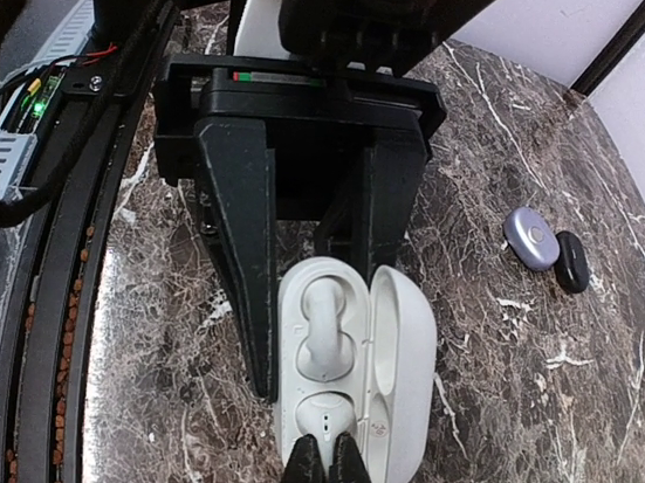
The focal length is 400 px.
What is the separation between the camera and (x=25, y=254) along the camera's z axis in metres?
0.213

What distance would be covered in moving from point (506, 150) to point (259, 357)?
16.28 inches

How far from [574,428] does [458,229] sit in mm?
204

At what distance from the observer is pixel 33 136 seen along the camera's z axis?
0.252m

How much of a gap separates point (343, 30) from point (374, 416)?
0.092 metres

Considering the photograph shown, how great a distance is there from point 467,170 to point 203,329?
0.289 m

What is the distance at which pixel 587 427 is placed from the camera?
0.893 feet

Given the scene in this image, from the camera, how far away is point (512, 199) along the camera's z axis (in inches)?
14.90

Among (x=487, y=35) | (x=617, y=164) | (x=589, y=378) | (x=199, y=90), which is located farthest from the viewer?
(x=487, y=35)

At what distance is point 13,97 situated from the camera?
0.266 metres

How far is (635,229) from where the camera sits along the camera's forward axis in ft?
1.473

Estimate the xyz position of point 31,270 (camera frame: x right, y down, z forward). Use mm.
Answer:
(-187, 18, 211)

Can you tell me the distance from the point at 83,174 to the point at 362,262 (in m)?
0.238

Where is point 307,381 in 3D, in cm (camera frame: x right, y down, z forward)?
(-0.4, 3.6, 9.9)

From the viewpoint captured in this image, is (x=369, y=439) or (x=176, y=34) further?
(x=176, y=34)

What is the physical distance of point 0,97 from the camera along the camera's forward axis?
26.1cm

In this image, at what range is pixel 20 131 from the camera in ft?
0.832

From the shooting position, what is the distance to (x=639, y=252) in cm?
42.6

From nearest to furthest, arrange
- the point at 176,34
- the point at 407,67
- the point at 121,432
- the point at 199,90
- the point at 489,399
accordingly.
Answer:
1. the point at 407,67
2. the point at 199,90
3. the point at 121,432
4. the point at 489,399
5. the point at 176,34

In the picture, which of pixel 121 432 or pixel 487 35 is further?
pixel 487 35

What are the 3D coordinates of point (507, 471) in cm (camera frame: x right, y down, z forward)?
(13.4, 16.6, 23.6)

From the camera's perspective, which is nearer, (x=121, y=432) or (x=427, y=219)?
(x=121, y=432)

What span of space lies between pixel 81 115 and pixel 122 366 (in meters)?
0.209
